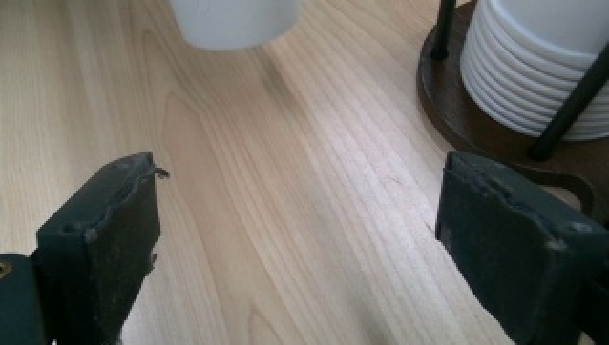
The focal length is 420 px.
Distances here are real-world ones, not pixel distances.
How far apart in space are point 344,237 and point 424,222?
0.034 metres

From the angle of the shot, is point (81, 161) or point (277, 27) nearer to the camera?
point (277, 27)

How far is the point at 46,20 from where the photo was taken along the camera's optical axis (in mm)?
270

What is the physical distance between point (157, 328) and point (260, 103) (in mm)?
118

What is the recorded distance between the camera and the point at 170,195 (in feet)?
0.647

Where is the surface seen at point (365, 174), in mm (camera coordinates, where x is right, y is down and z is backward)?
(27, 1, -193)

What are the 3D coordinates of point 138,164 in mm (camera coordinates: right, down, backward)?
(-33, -1, -79)

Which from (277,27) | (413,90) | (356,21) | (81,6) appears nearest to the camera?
(277,27)

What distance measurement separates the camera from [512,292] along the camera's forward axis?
0.077 meters

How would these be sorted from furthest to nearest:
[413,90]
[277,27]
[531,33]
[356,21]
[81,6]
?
[81,6]
[356,21]
[413,90]
[277,27]
[531,33]

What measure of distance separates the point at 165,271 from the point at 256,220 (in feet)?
0.152

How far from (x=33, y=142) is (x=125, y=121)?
0.183ft

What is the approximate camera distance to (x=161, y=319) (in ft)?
0.560

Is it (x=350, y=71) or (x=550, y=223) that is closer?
(x=550, y=223)

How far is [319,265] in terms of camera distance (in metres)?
0.176

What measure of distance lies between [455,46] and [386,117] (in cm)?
4.8

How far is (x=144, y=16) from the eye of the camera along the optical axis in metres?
0.260

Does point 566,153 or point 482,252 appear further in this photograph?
point 566,153

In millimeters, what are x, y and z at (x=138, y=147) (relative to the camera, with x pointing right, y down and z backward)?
(-88, -13, -212)

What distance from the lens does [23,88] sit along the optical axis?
24.2 centimetres

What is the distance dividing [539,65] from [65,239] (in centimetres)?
15.5

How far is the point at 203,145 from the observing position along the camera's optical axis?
209 mm

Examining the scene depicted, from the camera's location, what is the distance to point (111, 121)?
8.77 inches
